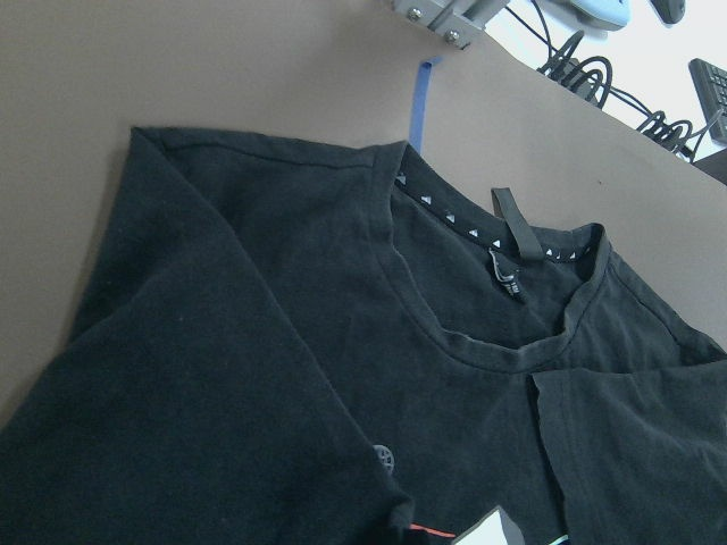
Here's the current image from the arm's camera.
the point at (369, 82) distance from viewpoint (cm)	33.2
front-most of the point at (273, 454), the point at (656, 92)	point at (273, 454)
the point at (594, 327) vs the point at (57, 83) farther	point at (594, 327)
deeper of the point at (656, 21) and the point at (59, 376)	point at (656, 21)
